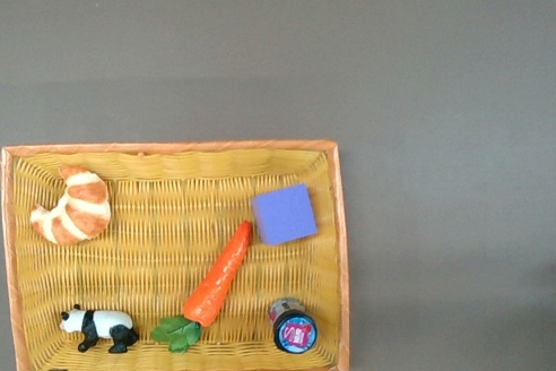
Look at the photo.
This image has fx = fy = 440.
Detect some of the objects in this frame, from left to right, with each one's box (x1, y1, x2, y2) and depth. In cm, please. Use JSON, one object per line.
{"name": "toy croissant", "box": [31, 165, 111, 245], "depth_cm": 51.7}
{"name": "toy panda", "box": [60, 304, 139, 353], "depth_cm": 54.2}
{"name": "orange toy carrot", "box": [183, 221, 252, 327], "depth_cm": 53.8}
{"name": "purple block", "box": [252, 183, 318, 245], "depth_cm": 50.9}
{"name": "small round jar", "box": [269, 297, 318, 354], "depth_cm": 49.3}

